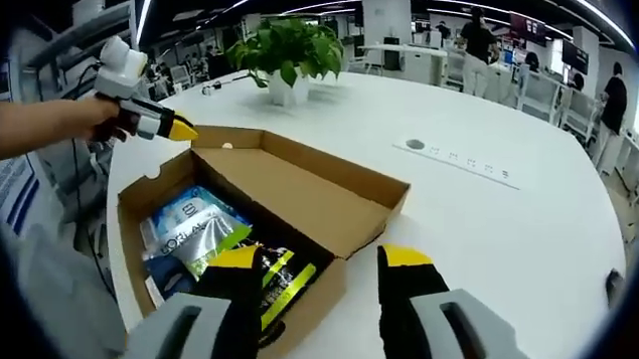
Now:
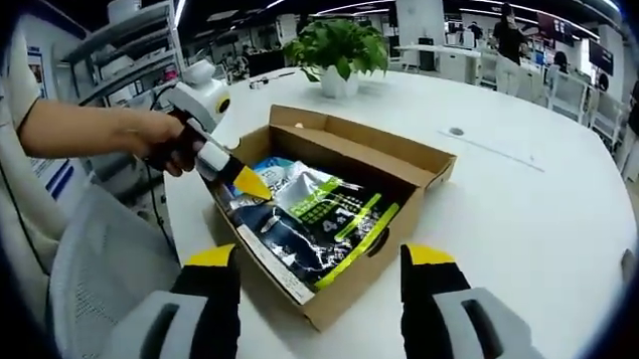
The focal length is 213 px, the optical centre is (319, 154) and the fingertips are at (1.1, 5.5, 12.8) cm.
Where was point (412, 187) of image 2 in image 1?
[329, 255]
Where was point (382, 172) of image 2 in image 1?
[294, 228]
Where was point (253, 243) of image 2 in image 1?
[157, 301]
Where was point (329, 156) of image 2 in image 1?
[243, 196]
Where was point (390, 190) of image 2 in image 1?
[306, 251]
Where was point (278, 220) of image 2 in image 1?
[180, 279]
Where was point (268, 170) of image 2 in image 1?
[189, 203]
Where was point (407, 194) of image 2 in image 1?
[324, 260]
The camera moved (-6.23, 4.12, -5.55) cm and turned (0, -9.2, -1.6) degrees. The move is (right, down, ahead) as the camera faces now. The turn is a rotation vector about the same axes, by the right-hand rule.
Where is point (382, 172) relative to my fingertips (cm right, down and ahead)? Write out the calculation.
Match in image 1: (294, 228)
Lens distortion: small
Without the rotation = (294, 228) rotated by (0, 9.2, 1.6) degrees = (326, 227)
Parallax in x = 326 - 382 = -56 px
Pixels from centre = 326 - 319 = 7 px
Depth = (focal length * move right - pixels from centre * move ahead) / parallax = (213 * (-6.23) - 7 * (-5.55)) / (-56) = (-1326.99 - (-38.85)) / (-56) = -1288.14 / (-56) = 23.0 cm
Right of the camera ≈ 7.1 cm
Down from the camera ≈ 2.0 cm
From the fingertips = (right, down, depth) - fingertips = (7.1, 2.0, 23.0) - (1.1, 5.5, 12.8) = (6.0, -3.5, 10.2) cm
If I closed now, would that point be between the fingertips? no
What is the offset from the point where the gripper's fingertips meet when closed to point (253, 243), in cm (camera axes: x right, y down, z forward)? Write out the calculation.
Match in image 1: (157, 301)
Lens distortion: too large to triangulate
Estimated depth ≈ 18.9 cm
Right of the camera ≈ -6.5 cm
Down from the camera ≈ 8.8 cm
From the fingertips = (right, down, depth) - fingertips = (-6.5, 8.8, 18.9) - (1.1, 5.5, 12.8) = (-7.6, 3.3, 6.1) cm
If I closed now, would that point be between the fingertips? no
